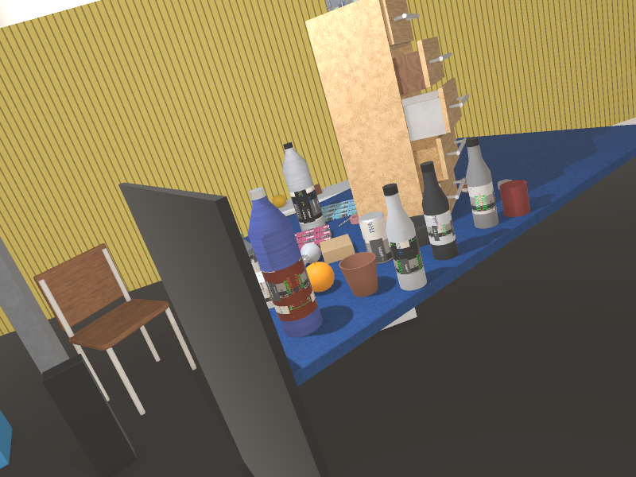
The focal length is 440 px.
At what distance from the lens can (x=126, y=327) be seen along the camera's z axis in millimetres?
2351

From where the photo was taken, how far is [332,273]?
1054 mm

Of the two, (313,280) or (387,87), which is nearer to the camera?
(313,280)

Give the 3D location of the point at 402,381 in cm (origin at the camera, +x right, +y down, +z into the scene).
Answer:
(39.1, 66.0, 202.8)

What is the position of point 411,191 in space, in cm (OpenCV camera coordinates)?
(26.1, -13.0, 122.7)

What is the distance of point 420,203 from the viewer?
48.49 inches

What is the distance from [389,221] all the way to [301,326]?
28.3 cm

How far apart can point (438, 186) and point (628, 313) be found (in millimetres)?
1602

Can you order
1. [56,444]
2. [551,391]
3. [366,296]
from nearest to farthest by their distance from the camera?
1. [366,296]
2. [551,391]
3. [56,444]

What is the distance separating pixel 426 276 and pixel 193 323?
0.761 m

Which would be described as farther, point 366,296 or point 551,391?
point 551,391

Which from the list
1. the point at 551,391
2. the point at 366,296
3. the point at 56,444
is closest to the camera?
the point at 366,296

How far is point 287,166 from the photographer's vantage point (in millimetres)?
1446

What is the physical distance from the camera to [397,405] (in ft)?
6.224

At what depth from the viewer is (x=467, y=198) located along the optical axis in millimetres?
1387

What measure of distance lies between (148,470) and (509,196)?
189.7cm

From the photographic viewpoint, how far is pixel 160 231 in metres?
1.172

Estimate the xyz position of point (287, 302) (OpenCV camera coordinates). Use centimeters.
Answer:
(-6.1, 12.8, 87.8)

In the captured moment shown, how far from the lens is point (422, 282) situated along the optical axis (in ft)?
3.110

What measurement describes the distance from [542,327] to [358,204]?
134.2 cm

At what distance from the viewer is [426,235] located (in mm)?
1137

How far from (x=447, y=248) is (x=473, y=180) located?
0.203 meters
